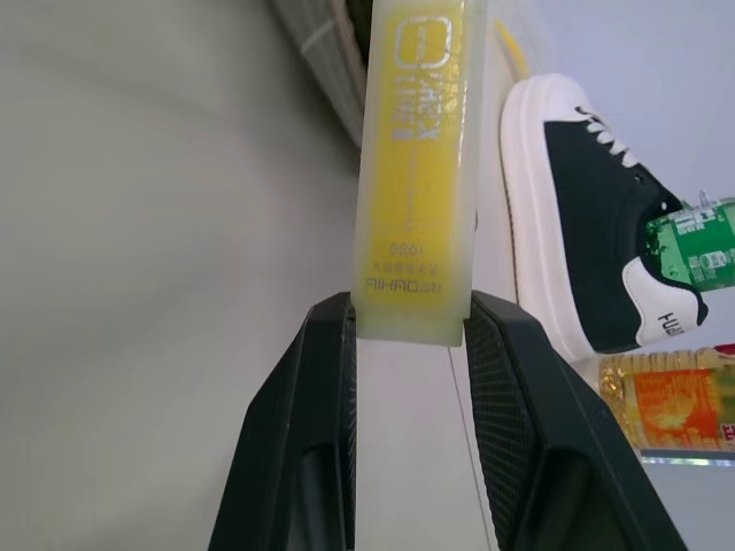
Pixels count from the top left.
Next: the spot at (408, 86) or the spot at (566, 230), which is closer to the camera? Use a full sentence.
Looking at the spot at (408, 86) and the spot at (566, 230), the camera sits closer to the spot at (408, 86).
i need the depth for the spot at (471, 294)
Use a full sentence.
Along the camera's viewing axis, the spot at (471, 294) is 9.3 cm out.
If I'm looking through this camera, how far away is the spot at (513, 328)? Use a full sentence.
The camera's distance to the spot at (513, 328) comes out to 7.4 cm.
Could you estimate how far the spot at (666, 301) is from the camera? Use a full sentence.
In camera coordinates, the spot at (666, 301) has a depth of 30.2 cm.
